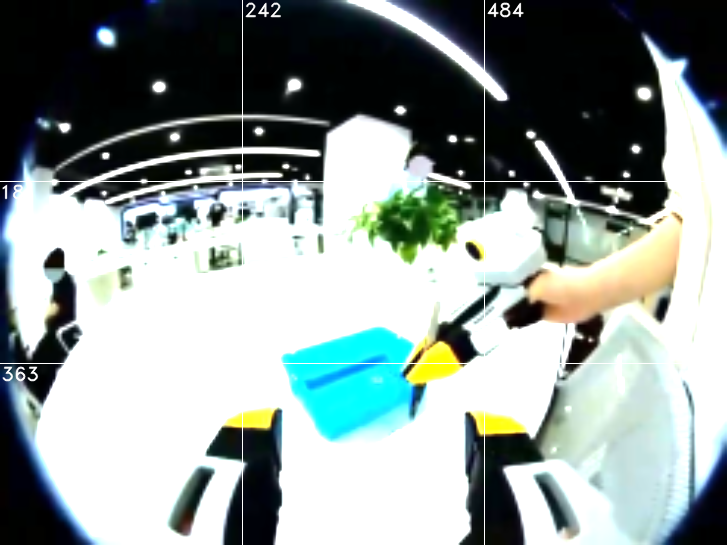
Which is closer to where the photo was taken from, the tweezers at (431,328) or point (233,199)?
the tweezers at (431,328)
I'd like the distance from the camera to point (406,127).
295 cm
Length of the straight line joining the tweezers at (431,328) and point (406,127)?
376 cm
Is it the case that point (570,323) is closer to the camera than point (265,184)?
yep
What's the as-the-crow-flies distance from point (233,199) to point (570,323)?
557 cm
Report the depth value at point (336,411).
21 cm
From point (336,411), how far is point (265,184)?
549 cm
